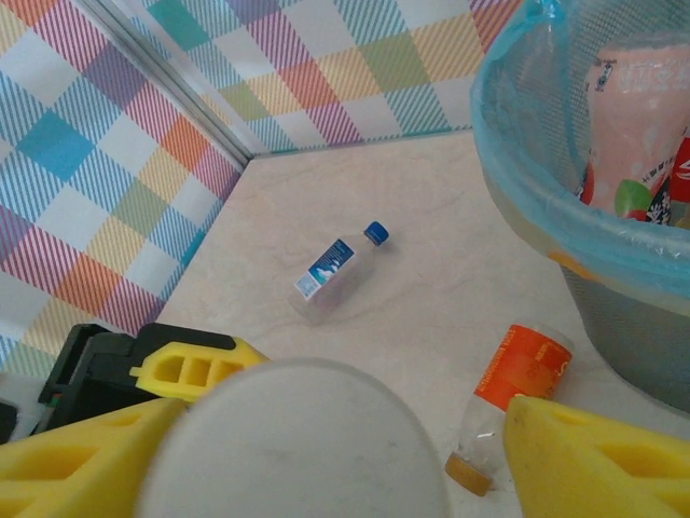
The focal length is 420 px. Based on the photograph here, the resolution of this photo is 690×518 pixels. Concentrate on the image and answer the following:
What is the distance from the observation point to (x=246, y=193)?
2.931 ft

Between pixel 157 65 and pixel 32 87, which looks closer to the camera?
pixel 32 87

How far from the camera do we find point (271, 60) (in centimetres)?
72.2

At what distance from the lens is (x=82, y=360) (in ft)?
0.551

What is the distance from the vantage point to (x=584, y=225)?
0.174 metres

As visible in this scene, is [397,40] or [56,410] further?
[397,40]

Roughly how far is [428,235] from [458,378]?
204 mm

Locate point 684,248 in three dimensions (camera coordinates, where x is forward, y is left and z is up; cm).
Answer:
(14.8, -12.1, 0.4)

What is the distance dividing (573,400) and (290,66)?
0.637 meters

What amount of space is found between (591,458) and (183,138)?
96.0 centimetres

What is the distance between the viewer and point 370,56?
0.634 meters

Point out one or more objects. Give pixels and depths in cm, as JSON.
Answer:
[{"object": "blue-labelled bottle", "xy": [336, 264], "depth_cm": 56.2}, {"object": "orange bottle", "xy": [518, 378], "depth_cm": 36.6}, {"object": "bin", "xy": [539, 216], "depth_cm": 19.4}]

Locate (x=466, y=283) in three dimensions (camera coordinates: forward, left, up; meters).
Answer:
(0.509, -0.152, -0.027)

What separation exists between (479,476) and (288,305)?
1.205 ft

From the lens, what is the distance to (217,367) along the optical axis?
15.9 cm

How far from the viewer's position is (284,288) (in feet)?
2.206

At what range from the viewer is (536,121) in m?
0.264

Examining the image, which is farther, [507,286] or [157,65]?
[157,65]
